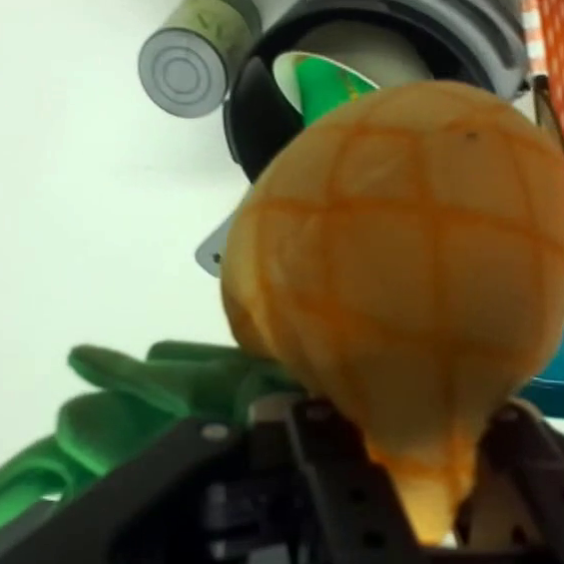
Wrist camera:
The plushy seen at x=401, y=255 is roughly 62 mm across.
The plushy seen at x=401, y=255 lies at a distance from the small can seen at x=193, y=53 of about 224 mm.
From the lens, the plushy seen at x=401, y=255 is about 126 mm away.
From the lens, the small can is about 322 mm away.
